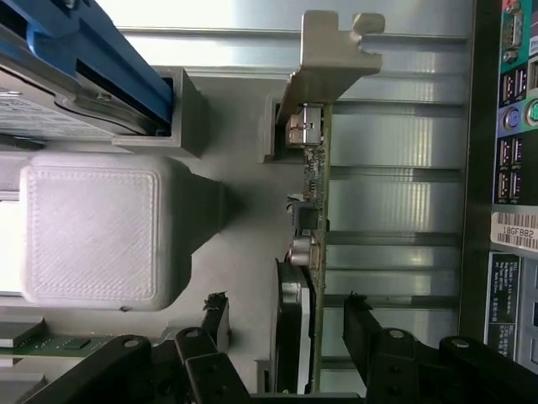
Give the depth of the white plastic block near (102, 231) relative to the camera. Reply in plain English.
Estimated at 5.6 cm.
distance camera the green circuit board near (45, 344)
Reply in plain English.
Close to 18.5 cm.
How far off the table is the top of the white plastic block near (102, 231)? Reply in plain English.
Its top is 14.2 cm up.
